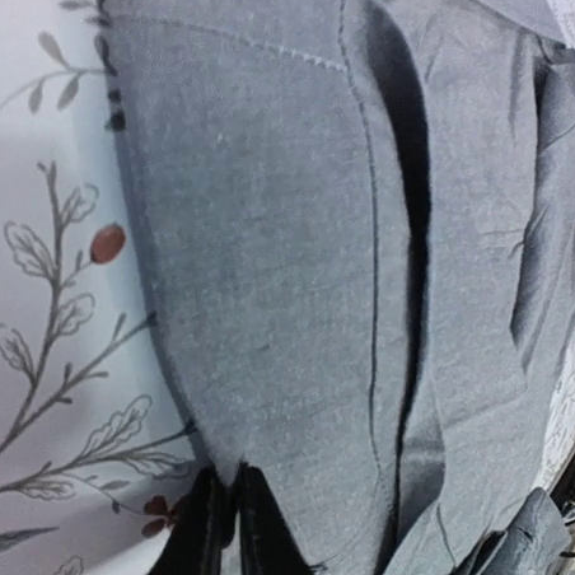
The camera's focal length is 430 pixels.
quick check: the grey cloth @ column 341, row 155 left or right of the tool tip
Right!
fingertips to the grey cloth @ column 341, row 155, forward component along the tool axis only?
Close to 1.7 cm.
